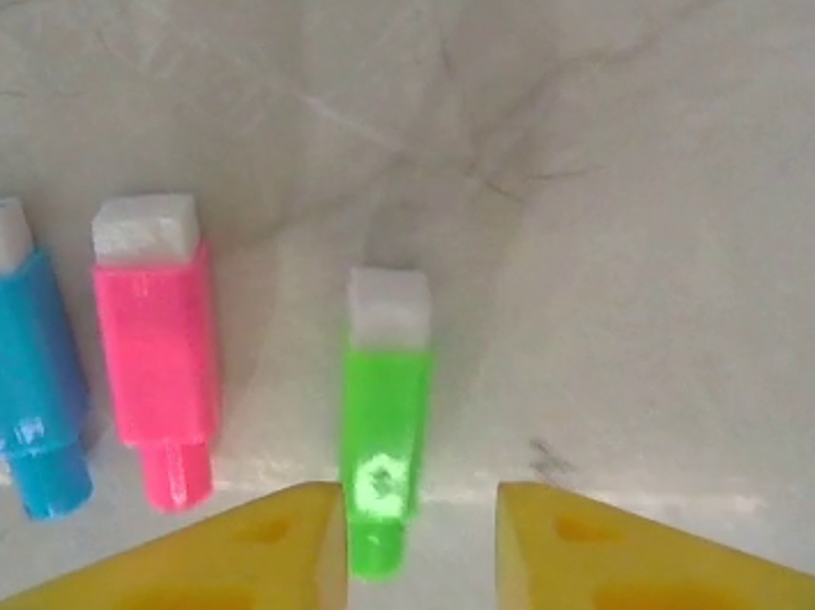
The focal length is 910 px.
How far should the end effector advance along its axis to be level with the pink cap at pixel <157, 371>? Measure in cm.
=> ~2.2cm.
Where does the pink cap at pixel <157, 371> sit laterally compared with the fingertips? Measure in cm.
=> 3.2cm left.
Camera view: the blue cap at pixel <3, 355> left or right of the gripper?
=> Left.
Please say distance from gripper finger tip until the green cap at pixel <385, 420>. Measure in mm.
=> ~21mm.
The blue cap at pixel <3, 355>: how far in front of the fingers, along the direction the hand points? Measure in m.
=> ~0.021m.
